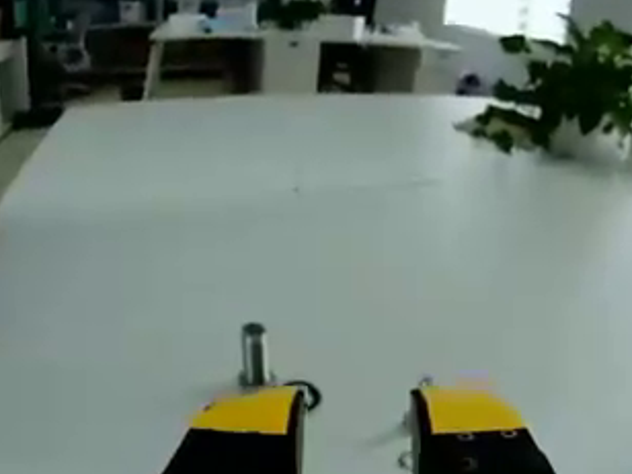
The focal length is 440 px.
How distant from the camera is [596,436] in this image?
289 mm

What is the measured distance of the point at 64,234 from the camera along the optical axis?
511mm

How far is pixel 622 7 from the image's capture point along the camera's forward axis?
192.6 centimetres

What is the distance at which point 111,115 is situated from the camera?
970 millimetres

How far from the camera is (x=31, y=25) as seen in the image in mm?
2902

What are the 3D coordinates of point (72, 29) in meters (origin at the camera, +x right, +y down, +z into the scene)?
(-2.727, -2.170, 3.819)

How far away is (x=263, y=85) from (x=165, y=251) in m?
2.704

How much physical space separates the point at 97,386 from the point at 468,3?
415.2 centimetres

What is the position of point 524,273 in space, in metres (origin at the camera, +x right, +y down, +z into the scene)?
(0.260, 0.051, 0.502)

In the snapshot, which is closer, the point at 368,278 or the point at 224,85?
the point at 368,278

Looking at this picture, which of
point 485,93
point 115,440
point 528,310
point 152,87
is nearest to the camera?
point 115,440

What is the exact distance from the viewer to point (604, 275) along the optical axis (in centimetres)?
49.7

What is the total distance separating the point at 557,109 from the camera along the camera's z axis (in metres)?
0.827

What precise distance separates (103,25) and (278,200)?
15.918 ft

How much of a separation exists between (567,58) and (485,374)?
867mm

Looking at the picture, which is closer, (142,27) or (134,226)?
(134,226)

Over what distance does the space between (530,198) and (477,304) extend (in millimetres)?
349

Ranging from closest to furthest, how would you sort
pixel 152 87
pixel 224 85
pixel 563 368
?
pixel 563 368, pixel 152 87, pixel 224 85

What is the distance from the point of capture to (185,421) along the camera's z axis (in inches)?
12.13

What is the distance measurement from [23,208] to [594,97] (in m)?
1.105

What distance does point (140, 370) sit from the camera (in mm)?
347

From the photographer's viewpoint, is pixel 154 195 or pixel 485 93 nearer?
pixel 154 195

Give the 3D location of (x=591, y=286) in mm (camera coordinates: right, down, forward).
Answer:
(352, 71, 477)
